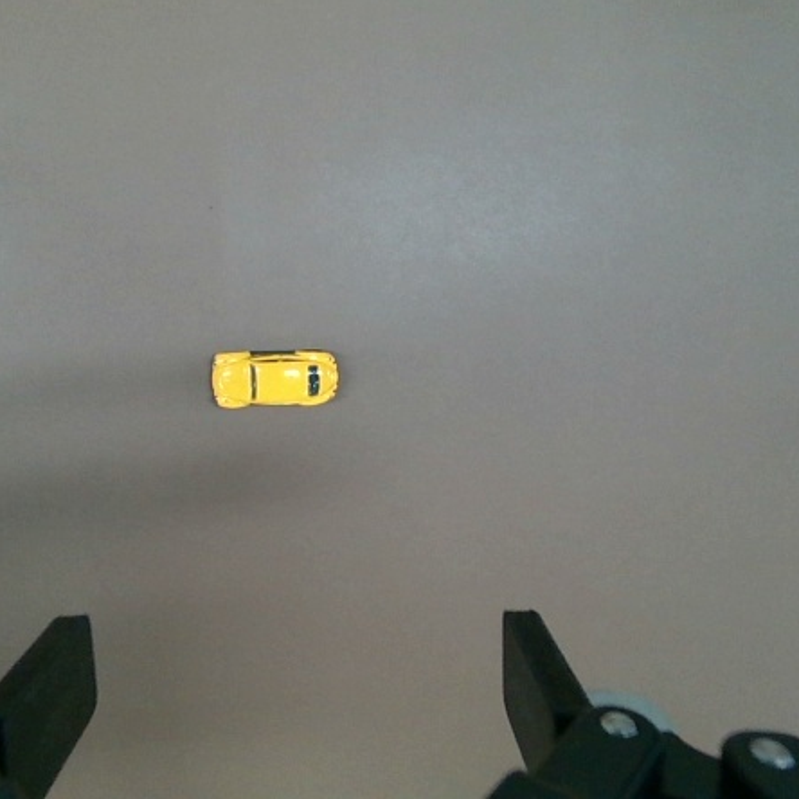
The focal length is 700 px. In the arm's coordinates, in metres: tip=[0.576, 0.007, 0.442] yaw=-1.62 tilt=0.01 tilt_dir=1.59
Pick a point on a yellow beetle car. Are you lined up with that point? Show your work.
Yellow beetle car: pixel (299, 377)
Going straight down, the gripper lands at: (334, 383)
Gap right in the image ≈ -0.027 m
Gap up in the image ≈ 0.008 m
Image right, in the arm's axes = (cos(yaw), sin(yaw)) = (cos(-1.62), sin(-1.62)) = (-0.049, -0.999)
Image up, in the arm's axes = (-sin(yaw), cos(yaw)) = (0.999, -0.049)
Move = gap right * image right + gap up * image up = -0.027 * (-0.049, -0.999) + 0.008 * (0.999, -0.049) = (0.009, 0.027) m
Goal = tip + move = (0.576, 0.007) + (0.009, 0.027) = (0.585, 0.034) m
Length of the move = sqrt(0.009^2 + 0.027^2) = 0.028 m
Lined up (within 0.02 m)? 0.028 >= 0.02, so no
